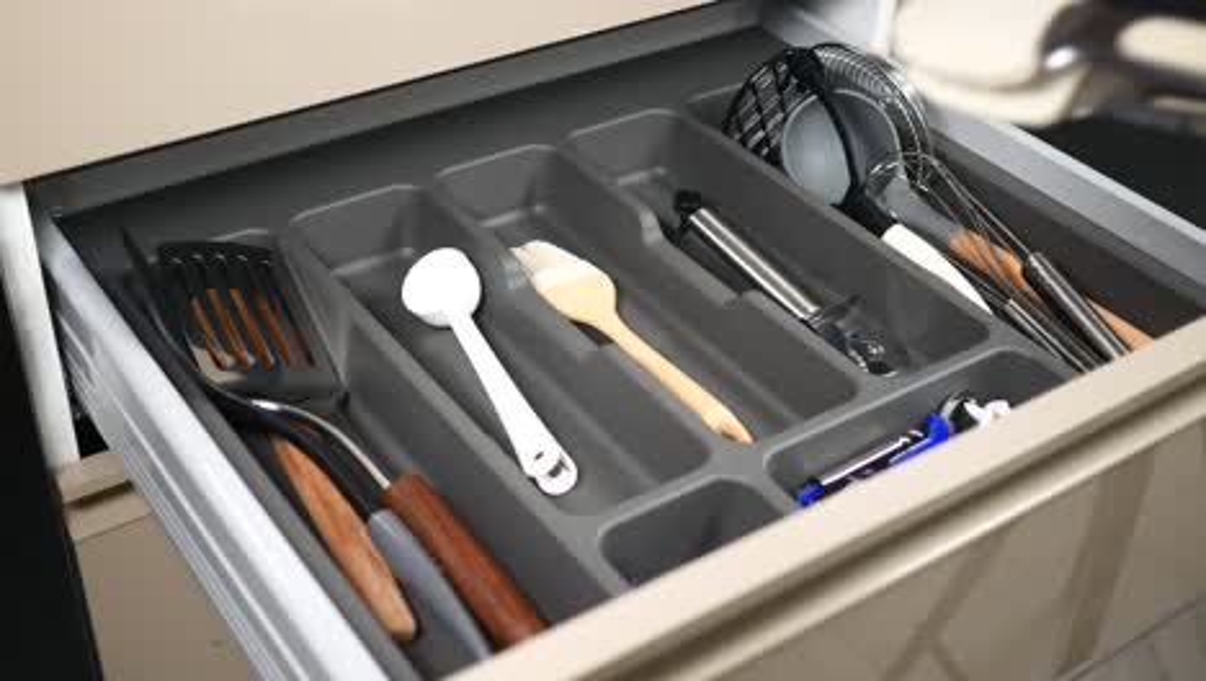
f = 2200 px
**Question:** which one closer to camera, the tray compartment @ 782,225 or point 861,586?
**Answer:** Should be point 861,586.

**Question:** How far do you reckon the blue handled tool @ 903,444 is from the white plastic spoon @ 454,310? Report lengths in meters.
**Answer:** Close to 0.29 m.

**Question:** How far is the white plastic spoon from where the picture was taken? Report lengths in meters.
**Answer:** The camera is 1.34 m from the white plastic spoon.

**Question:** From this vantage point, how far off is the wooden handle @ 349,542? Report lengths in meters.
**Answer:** Around 1.19 m.

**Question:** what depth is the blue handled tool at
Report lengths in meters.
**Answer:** 1.26 m.

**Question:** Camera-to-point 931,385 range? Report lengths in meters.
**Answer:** Looks like 1.27 m.

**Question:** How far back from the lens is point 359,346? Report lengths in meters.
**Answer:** Roughly 1.30 m from the viewpoint.

